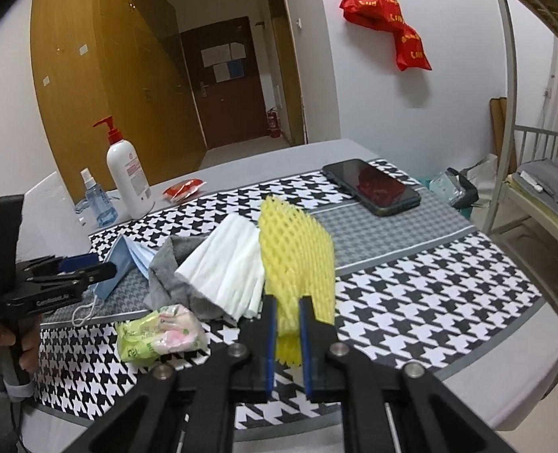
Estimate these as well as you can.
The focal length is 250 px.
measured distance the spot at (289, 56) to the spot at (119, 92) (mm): 1845
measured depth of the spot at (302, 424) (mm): 118
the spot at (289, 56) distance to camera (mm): 2221
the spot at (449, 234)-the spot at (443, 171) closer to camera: spot at (449, 234)
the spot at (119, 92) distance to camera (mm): 1159
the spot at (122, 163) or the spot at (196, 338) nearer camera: spot at (196, 338)
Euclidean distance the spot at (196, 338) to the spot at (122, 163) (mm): 339
